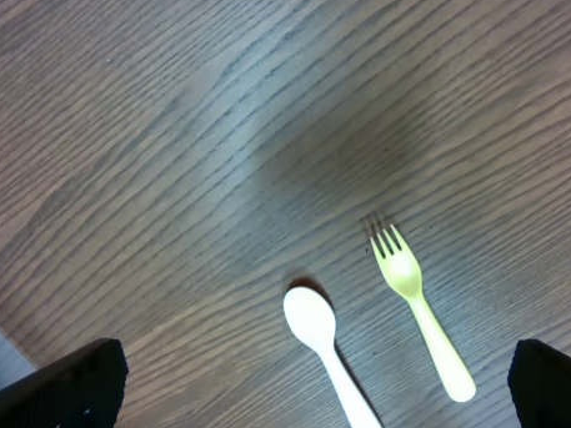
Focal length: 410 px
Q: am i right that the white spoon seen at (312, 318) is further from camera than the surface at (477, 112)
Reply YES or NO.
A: YES.
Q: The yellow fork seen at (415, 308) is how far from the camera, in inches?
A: Approx. 11.2 inches.
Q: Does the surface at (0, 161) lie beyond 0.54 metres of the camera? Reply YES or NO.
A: NO.
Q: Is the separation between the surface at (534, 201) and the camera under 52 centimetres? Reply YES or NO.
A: YES.
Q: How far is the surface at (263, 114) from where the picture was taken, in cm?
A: Approx. 26.0 centimetres.
